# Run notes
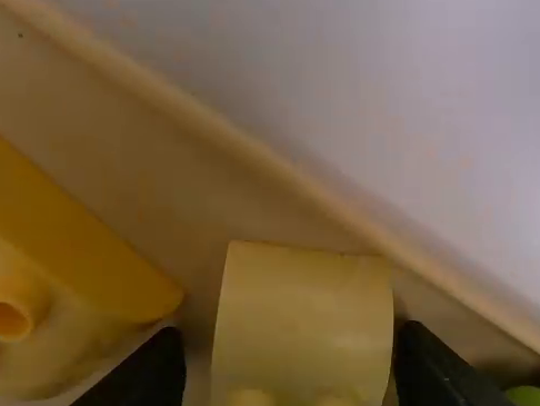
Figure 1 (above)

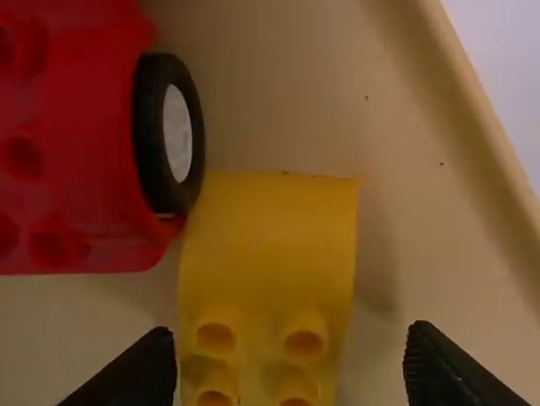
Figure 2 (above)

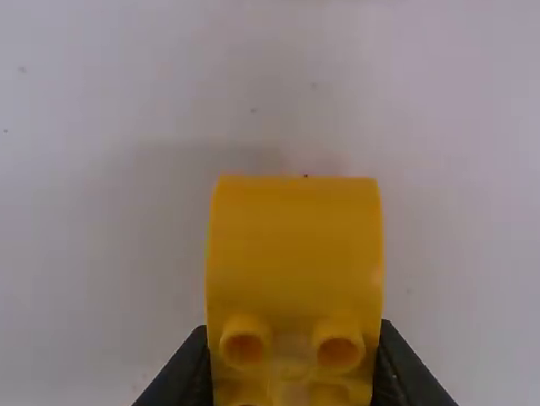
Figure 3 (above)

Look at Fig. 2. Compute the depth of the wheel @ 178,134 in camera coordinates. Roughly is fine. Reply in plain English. The wheel @ 178,134 is at a depth of 7 cm.
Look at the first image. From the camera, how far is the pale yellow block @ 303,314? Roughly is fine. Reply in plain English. The pale yellow block @ 303,314 is at a depth of 7 cm.
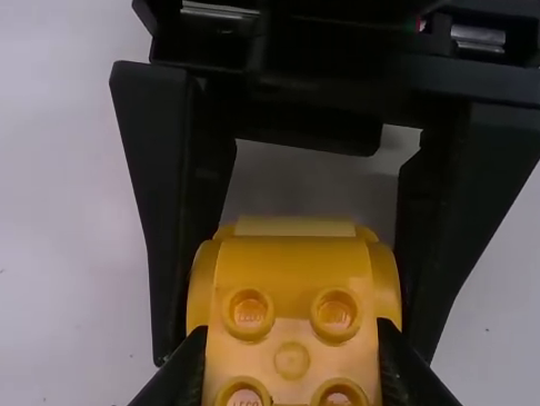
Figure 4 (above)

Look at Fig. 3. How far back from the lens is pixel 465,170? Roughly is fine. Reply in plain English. The camera is separated from pixel 465,170 by 11 cm.
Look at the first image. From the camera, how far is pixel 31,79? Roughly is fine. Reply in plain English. Pixel 31,79 lies at roughly 8 cm from the camera.
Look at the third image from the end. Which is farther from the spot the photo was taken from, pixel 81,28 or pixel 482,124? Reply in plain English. Checking pixel 81,28 against pixel 482,124, the farther from the camera turns out to be pixel 482,124.
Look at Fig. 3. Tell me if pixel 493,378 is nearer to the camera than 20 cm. yep
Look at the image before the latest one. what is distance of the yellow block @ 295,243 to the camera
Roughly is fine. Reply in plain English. Along the camera's viewing axis, the yellow block @ 295,243 is 8 cm out.
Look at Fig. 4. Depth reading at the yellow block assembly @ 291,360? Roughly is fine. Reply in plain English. Relative to the camera, the yellow block assembly @ 291,360 sits at a depth of 8 cm.
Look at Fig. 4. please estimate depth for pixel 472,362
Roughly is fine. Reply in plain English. The estimated depth of pixel 472,362 from the camera is 13 cm.
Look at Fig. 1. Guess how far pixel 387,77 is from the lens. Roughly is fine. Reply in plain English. From where the picture was taken, pixel 387,77 is about 8 cm away.
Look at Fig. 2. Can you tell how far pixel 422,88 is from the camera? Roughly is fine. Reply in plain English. Looking through the camera, pixel 422,88 is about 8 cm away.
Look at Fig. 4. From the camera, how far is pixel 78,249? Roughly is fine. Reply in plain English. Pixel 78,249 lies at roughly 15 cm from the camera.
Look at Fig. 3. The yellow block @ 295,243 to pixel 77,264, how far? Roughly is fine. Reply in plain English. distance from the yellow block @ 295,243 to pixel 77,264 is roughly 7 cm
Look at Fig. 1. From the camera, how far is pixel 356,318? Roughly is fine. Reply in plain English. The range from the camera to pixel 356,318 is 7 cm.
